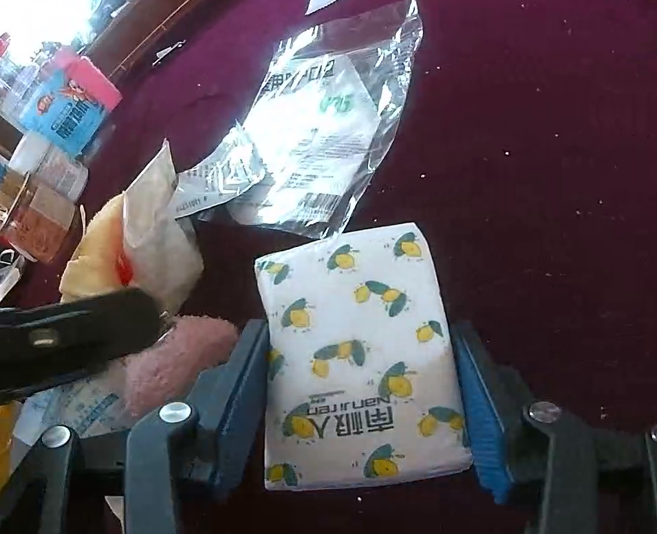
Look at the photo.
I'd like the distance from the camera to the maroon cloth-covered counter @ (637, 168).
[A] 1.1 cm [B] 2.4 cm [C] 5.1 cm [D] 11.0 cm
[D]
Is the distance from the camera to point (548, 153) smaller than the distance from the camera to point (25, 291)?
[A] No [B] Yes
[B]
Point (598, 148) or point (102, 148): which one is farther away from the camera?
[A] point (598, 148) [B] point (102, 148)
[B]
Identify whichever of point (371, 507) and point (197, 144) lies farther from the camera.
[A] point (371, 507) [B] point (197, 144)
[B]
